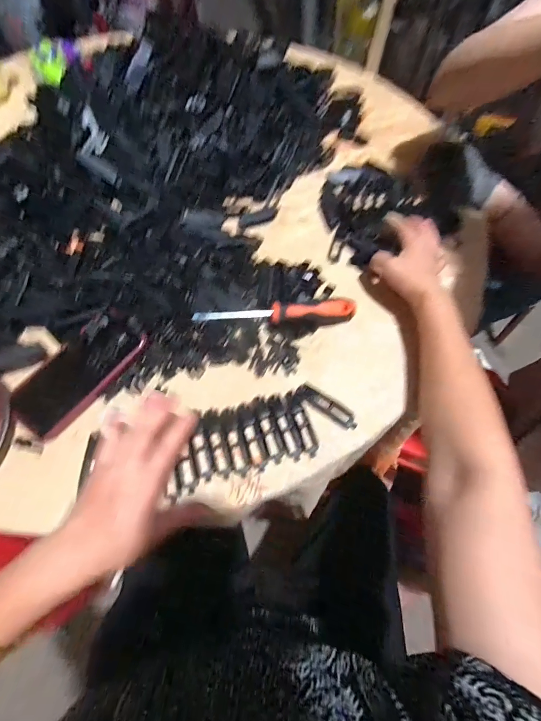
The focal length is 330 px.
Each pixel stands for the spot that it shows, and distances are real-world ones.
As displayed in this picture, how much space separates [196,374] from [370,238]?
334 mm

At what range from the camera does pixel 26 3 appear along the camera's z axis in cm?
177.7

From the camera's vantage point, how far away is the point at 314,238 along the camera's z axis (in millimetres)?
524

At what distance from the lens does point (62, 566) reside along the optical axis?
0.848ft

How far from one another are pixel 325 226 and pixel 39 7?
237.2 centimetres

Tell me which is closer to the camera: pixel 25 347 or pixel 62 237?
pixel 25 347

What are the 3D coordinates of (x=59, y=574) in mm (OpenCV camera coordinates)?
(-163, 165, 258)

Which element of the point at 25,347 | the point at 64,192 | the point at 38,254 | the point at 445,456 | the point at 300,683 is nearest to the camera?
the point at 300,683

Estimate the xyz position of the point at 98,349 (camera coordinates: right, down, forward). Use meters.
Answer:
(-0.208, -0.014, 0.404)

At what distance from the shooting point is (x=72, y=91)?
53.7 centimetres

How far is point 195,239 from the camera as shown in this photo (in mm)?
483

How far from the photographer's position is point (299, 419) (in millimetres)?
381

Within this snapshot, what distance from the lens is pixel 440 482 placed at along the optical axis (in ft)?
1.00

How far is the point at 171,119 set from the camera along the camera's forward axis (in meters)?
0.52

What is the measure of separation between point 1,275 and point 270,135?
1.514 feet

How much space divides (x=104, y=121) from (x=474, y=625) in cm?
75.0

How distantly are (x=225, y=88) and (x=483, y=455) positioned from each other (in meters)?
0.64

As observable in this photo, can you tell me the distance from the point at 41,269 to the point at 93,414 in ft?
0.73

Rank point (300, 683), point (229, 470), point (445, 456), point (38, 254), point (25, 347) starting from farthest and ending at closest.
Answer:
point (38, 254)
point (25, 347)
point (229, 470)
point (445, 456)
point (300, 683)

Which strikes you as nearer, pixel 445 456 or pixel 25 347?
pixel 445 456

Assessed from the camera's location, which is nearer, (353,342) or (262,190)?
(353,342)

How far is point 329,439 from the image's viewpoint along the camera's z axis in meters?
0.38

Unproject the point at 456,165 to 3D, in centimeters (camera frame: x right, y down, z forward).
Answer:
(29.9, -31.2, 53.7)
